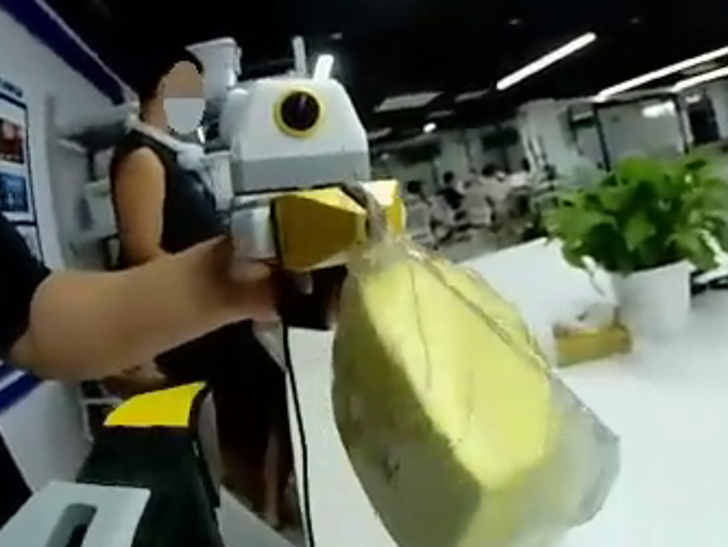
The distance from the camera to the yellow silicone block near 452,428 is 8.1 cm.
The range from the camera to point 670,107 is 416.1 cm.
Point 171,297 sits 30.2 cm from the camera.
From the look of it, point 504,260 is 169.0 cm from the camera.
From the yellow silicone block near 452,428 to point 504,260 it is 169.0 cm.
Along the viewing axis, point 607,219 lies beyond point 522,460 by 58.8 cm.
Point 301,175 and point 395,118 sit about 555.9 cm from each other.
